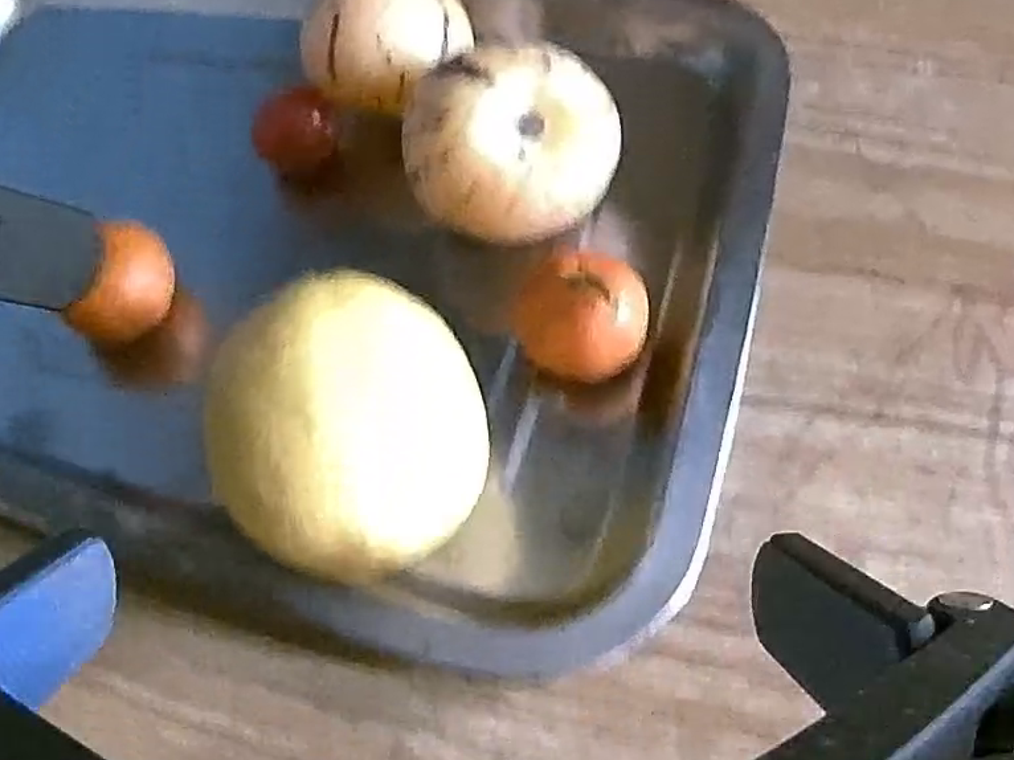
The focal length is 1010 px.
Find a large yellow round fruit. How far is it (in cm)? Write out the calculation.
Pixel: (350, 427)
Endpoints: (251, 312), (440, 548)
Span in the image = sqrt((440 - 251)**2 + (548 - 312)**2) = 302 px
Actual span ~ 6.2 cm
Depth = focal length * actual span / span in the image = 1010 * 6.2 / 302 = 20.7 cm
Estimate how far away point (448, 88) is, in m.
0.231
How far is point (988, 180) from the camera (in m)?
0.238
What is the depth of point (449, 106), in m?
0.231
